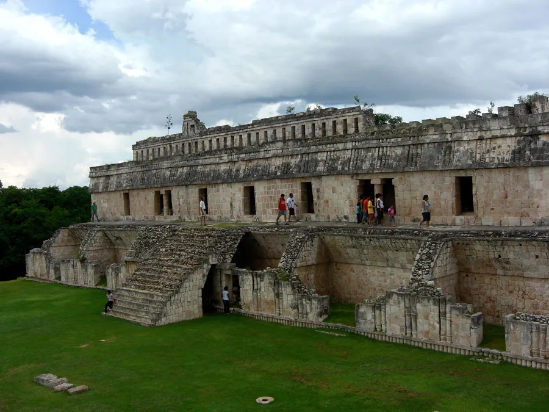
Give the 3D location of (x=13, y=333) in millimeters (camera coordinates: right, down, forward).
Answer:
(-7771, 3790, 15812)

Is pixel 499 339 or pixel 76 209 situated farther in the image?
pixel 76 209

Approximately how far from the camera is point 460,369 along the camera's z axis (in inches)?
422

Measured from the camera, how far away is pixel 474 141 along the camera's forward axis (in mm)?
15281

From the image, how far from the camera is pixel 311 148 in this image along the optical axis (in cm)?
1984

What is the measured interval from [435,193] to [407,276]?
2.84 metres

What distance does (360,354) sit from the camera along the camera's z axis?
39.6 ft

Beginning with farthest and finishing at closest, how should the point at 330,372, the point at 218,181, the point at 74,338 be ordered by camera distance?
the point at 218,181
the point at 74,338
the point at 330,372

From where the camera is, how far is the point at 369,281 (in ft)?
53.0

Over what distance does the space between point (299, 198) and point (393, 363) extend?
384 inches

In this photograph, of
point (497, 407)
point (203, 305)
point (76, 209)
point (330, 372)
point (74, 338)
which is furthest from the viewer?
point (76, 209)

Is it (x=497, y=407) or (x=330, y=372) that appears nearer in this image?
(x=497, y=407)

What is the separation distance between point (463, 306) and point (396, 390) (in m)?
3.02

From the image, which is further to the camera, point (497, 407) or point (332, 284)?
point (332, 284)

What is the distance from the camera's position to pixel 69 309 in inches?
746

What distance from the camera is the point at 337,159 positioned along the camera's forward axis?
62.0 feet

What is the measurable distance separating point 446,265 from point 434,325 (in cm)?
206

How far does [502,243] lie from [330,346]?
488 centimetres

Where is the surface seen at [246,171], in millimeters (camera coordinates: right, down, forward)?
(-1168, -1437, 22375)

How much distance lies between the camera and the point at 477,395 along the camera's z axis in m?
9.38

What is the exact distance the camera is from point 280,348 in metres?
12.9

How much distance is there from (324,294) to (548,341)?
25.6ft

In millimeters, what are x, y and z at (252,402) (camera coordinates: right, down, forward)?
(-405, 3572, 9672)
